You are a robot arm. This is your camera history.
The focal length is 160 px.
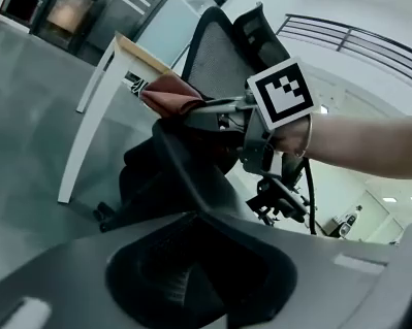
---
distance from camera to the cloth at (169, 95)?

0.23 m

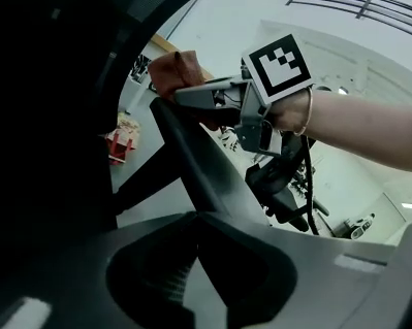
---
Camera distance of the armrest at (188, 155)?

0.16 m

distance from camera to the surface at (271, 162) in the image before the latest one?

0.23 m

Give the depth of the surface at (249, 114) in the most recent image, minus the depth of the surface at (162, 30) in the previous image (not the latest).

-1.89 m

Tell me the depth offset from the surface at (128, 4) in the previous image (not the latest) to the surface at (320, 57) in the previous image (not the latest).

0.45 m

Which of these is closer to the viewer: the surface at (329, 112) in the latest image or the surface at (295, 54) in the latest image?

the surface at (295, 54) in the latest image

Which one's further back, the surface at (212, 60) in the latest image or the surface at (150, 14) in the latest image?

the surface at (212, 60) in the latest image

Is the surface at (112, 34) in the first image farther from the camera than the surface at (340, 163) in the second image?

no

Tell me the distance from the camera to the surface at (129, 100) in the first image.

1.96 m

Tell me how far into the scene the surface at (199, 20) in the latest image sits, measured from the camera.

1.92 m

